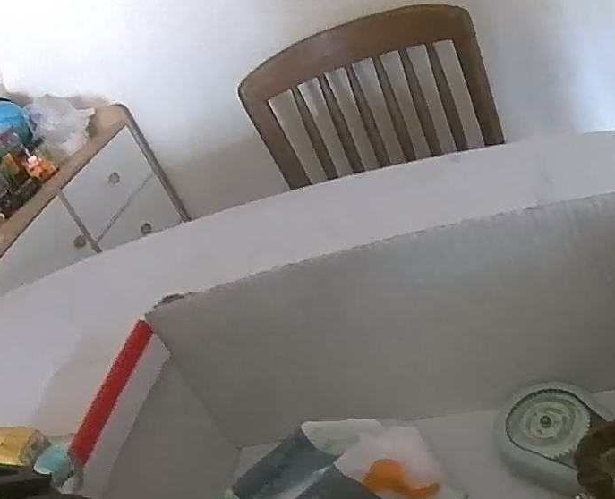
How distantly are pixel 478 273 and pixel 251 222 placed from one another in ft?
1.329

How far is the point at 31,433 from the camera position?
48.6 centimetres

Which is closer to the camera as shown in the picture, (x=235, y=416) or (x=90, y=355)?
(x=235, y=416)

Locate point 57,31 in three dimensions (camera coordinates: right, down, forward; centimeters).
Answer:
(-57.7, -51.3, 139.1)

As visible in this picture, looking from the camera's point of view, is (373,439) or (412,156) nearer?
(373,439)

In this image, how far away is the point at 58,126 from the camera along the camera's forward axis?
1.386 metres

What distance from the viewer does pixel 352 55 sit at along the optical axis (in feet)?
3.946

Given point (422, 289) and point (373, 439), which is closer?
point (373, 439)

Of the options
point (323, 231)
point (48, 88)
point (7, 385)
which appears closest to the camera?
point (323, 231)

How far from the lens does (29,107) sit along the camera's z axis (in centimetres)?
147.6

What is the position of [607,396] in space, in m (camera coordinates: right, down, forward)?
(0.145, 0.069, 0.296)

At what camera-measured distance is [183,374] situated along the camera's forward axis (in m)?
0.365

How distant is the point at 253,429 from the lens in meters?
0.379

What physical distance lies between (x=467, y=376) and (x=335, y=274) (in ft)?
0.277

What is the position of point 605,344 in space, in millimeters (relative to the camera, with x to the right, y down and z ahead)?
(138, 41, 286)

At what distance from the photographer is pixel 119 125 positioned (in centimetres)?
143.7

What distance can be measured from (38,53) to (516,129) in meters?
1.073

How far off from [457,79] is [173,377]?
96.6 centimetres

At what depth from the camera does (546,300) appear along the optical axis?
284mm

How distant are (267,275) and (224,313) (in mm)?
35

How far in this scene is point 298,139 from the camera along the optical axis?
132.5 cm

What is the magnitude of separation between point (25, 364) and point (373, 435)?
1.732ft

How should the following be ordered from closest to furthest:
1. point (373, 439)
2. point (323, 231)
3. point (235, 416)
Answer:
1. point (373, 439)
2. point (235, 416)
3. point (323, 231)
